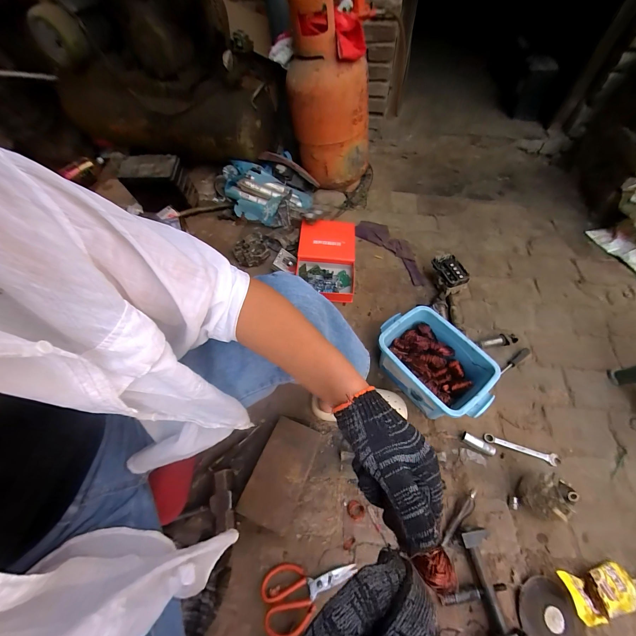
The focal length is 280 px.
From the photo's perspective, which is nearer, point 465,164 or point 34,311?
point 34,311

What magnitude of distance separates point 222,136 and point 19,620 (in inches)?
52.29

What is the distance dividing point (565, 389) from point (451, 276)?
0.439m

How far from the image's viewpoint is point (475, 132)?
122.9 cm

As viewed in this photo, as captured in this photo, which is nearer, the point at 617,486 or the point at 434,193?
the point at 617,486

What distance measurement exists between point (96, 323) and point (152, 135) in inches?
54.52

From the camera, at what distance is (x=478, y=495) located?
661mm

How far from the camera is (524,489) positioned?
635 millimetres

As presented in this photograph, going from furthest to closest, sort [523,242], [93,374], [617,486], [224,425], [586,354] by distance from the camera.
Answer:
[523,242], [586,354], [617,486], [224,425], [93,374]

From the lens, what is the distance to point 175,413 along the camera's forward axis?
1.144 feet

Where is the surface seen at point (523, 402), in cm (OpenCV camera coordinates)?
(56.2, 23.2, 76.3)

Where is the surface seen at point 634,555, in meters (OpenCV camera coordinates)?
(0.661, 0.497, 0.584)

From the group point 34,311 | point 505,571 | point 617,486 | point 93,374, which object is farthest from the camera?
point 617,486

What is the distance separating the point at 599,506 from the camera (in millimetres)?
632

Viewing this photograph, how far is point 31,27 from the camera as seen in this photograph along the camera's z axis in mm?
1026

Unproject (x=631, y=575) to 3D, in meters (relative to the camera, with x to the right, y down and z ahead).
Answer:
(0.635, 0.522, 0.566)

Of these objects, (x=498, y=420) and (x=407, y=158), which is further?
(x=407, y=158)

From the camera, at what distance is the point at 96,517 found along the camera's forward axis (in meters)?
0.371

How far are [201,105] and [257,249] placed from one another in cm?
58.9

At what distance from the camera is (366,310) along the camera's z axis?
0.964 m

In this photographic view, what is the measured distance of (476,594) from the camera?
0.551 meters

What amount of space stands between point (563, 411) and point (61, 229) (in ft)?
3.425

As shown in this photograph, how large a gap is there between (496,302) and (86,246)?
42.34 inches
